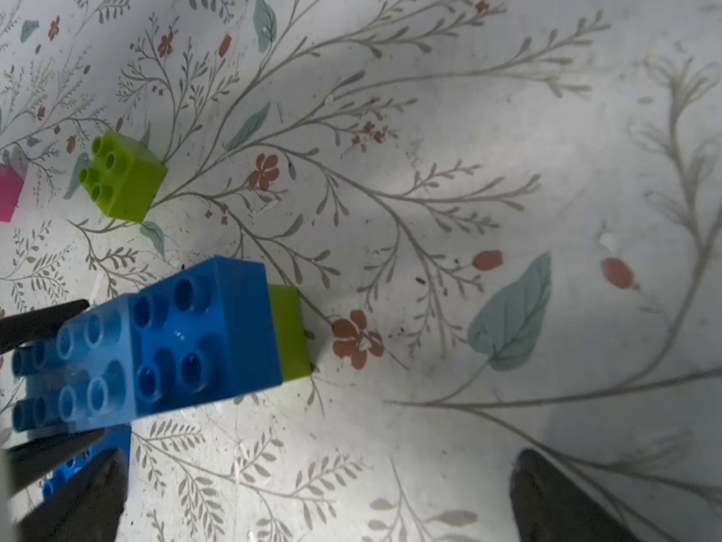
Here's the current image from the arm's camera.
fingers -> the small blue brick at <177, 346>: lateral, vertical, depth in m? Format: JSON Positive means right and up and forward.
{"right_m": -0.037, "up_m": 0.022, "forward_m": 0.015}
